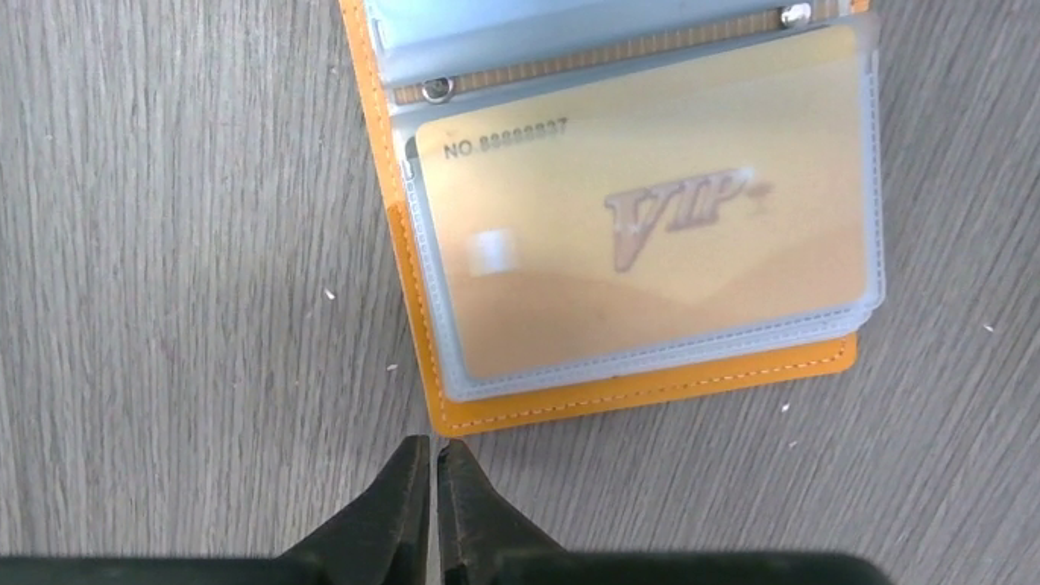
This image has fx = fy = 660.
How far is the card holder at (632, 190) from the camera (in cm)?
13.6
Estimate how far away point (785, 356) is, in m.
0.155
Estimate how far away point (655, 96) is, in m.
0.125
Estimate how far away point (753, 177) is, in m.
0.130
